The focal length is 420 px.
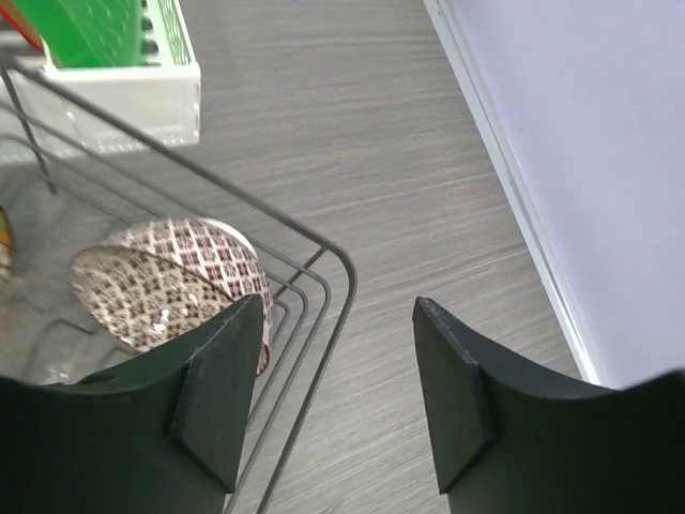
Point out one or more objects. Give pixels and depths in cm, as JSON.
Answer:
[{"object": "side wall", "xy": [599, 161], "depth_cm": 43.1}, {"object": "brown-checked bowl", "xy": [166, 280], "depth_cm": 27.3}]

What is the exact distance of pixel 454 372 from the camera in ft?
0.316

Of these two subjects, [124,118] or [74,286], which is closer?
[74,286]

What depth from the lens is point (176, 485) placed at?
7.6 centimetres

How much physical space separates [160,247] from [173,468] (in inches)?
5.30

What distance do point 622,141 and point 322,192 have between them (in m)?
0.299

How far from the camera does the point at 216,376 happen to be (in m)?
0.096

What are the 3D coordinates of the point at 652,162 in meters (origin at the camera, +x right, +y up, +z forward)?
(0.287, 0.088, 0.386)

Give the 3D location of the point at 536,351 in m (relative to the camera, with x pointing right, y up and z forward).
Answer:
(0.185, -0.091, 0.399)

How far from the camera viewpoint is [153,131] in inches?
12.32

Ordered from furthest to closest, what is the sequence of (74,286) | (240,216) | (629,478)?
1. (240,216)
2. (74,286)
3. (629,478)

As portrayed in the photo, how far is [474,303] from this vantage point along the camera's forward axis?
39.1cm

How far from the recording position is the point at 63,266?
0.288 meters

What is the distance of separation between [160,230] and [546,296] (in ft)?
1.219

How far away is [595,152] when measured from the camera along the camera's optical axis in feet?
1.422

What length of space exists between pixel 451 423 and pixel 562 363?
36.5 centimetres

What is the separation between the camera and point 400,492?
32.0 centimetres
